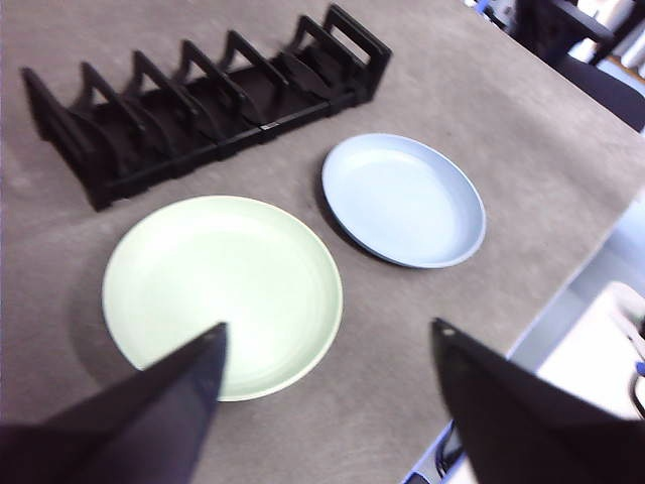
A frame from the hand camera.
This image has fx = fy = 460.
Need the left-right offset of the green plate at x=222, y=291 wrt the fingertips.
Left: 9.8cm
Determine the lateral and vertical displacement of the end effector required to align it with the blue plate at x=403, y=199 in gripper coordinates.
Right: 8.8cm, down: 7.2cm
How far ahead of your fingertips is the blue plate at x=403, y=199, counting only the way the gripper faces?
Around 41.9cm
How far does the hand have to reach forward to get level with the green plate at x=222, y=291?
Around 25.9cm
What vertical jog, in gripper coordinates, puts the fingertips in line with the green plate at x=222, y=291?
Down: 11.6cm
